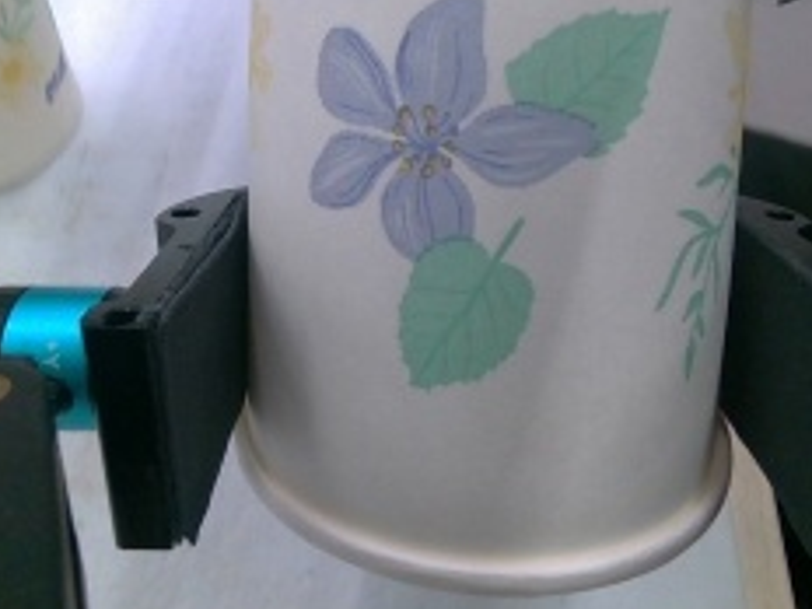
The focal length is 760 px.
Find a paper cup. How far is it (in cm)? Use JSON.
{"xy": [502, 57], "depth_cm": 6.6}
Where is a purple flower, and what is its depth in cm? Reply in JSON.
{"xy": [418, 134], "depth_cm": 7.0}
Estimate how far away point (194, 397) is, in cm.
7.9
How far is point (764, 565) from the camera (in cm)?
16.0
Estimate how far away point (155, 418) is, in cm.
7.2
